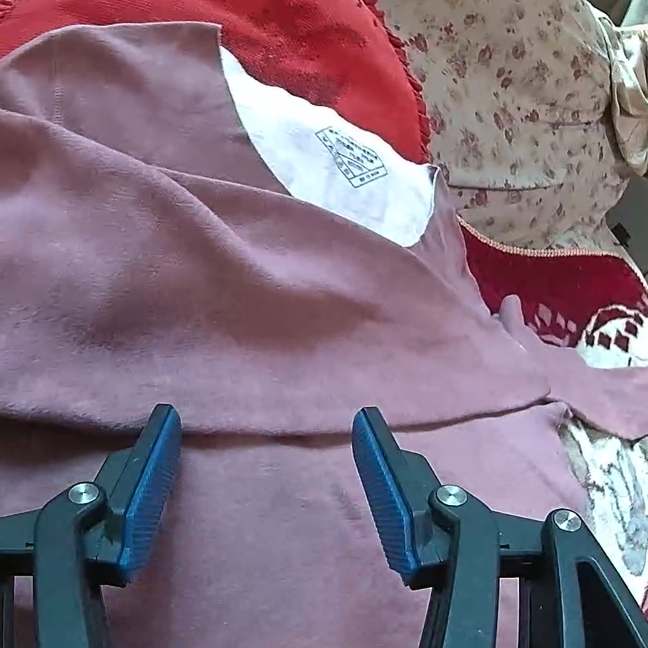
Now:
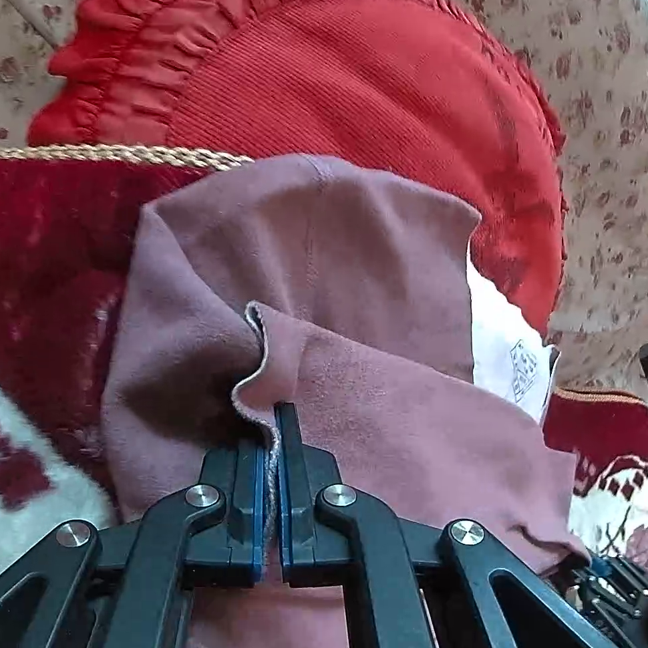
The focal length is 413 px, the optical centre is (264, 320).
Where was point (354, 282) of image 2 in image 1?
[94, 91]
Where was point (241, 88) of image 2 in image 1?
[26, 22]
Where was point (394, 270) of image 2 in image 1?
[130, 76]
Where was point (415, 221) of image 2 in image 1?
[151, 44]
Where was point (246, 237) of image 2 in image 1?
[3, 83]
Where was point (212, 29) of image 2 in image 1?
out of view
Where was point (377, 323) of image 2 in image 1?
[121, 114]
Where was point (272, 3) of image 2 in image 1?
out of view
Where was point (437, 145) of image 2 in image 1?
[183, 2]
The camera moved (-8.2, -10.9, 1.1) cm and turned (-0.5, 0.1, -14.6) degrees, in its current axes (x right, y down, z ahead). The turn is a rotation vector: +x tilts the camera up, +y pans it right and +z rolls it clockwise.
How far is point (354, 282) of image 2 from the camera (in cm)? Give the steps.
Match in image 1: (94, 91)
Lens distortion: too large to triangulate
Estimated depth ≈ 14.5 cm
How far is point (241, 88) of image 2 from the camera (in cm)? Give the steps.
Match in image 1: (26, 22)
Lens distortion: too large to triangulate
Estimated depth ≈ 15.2 cm
